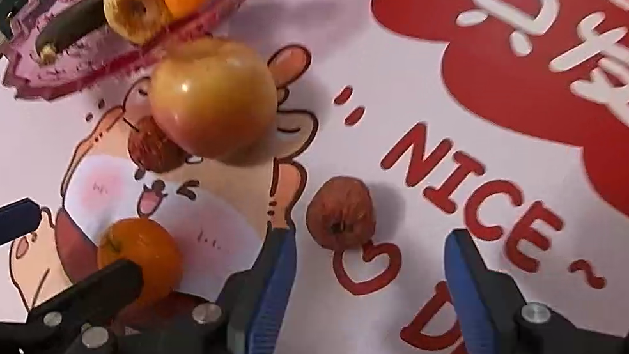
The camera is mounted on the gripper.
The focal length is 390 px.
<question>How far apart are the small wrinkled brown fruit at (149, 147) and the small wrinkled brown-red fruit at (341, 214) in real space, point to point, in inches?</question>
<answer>4.6in</answer>
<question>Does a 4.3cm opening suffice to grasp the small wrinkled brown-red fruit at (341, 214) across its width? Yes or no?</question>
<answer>Yes</answer>
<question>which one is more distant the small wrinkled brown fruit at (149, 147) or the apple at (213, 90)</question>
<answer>The small wrinkled brown fruit</answer>
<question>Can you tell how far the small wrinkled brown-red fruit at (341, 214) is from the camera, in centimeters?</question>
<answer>15.6cm</answer>
